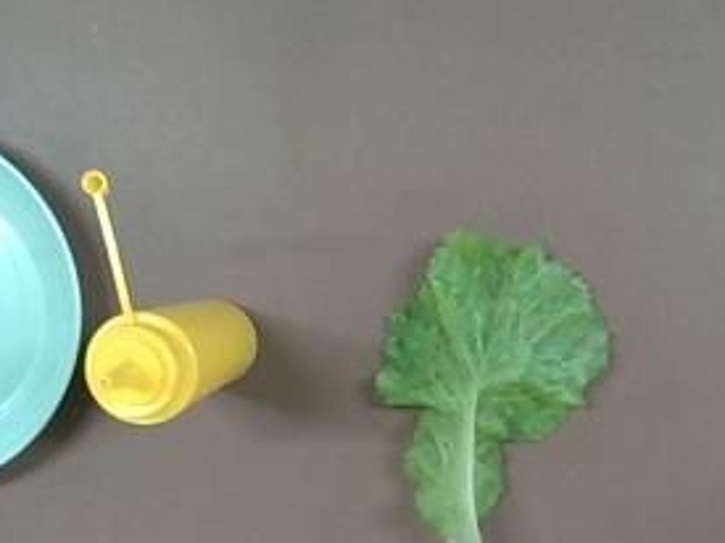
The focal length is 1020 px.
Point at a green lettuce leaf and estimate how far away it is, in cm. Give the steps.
Location: (496, 349)
Endpoints: (411, 478), (552, 261)
Size in the image = √((552 − 411)² + (478 − 261)²) = 259 px
Actual size ≈ 13.8 cm
Distance = focal length × actual size / size in the image = 1020 × 13.8 / 259 = 54.3 cm
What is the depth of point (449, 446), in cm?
54.8
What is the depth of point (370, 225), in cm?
55.4
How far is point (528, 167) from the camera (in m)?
0.547
